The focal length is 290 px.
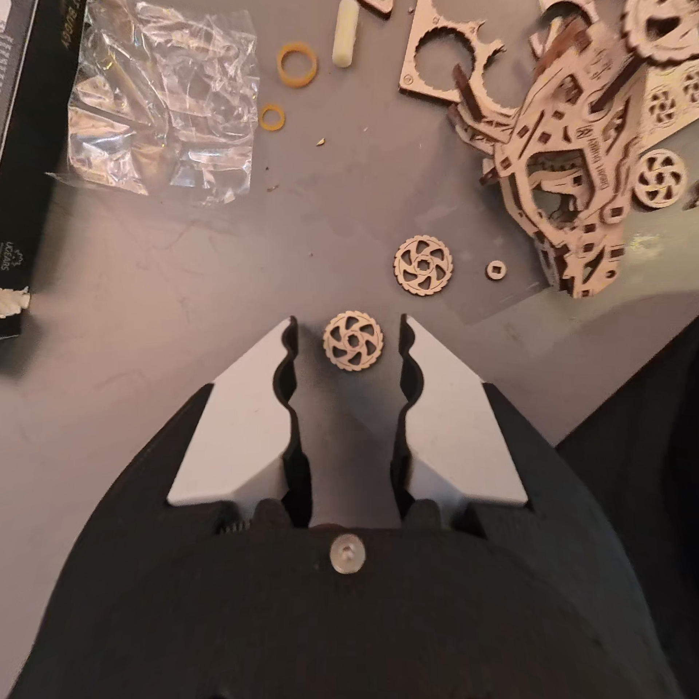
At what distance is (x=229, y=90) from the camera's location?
14.3 cm

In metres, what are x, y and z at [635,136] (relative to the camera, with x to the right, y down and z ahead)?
(0.106, -0.079, 0.109)

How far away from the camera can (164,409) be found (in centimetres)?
15.5

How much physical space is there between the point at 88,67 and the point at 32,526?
0.23 meters

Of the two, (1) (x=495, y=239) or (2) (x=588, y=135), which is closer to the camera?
(2) (x=588, y=135)

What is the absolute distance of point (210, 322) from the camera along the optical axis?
0.15m

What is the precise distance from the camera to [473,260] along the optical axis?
16.3 cm

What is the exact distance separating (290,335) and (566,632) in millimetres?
106

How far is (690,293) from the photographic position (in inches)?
6.83

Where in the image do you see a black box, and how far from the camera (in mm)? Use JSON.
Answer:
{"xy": [22, 151], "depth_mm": 127}

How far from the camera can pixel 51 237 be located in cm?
14.6

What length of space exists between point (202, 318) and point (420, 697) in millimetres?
157

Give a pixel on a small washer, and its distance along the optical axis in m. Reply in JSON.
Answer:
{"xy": [496, 270], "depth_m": 0.165}

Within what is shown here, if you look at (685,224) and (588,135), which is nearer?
(588,135)

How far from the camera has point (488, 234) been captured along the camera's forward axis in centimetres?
16.3

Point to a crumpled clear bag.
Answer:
[158, 102]

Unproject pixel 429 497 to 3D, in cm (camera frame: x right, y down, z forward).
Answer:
(1.8, 3.4, 6.8)

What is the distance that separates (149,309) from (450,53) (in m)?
0.21

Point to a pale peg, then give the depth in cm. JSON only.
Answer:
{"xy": [345, 34], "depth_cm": 14.4}

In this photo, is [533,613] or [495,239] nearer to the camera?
[533,613]

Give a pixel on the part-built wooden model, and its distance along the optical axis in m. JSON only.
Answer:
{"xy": [567, 196], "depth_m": 0.135}

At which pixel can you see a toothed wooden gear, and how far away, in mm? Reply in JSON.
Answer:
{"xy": [352, 339], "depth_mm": 163}

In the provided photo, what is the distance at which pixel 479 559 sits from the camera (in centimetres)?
4.8
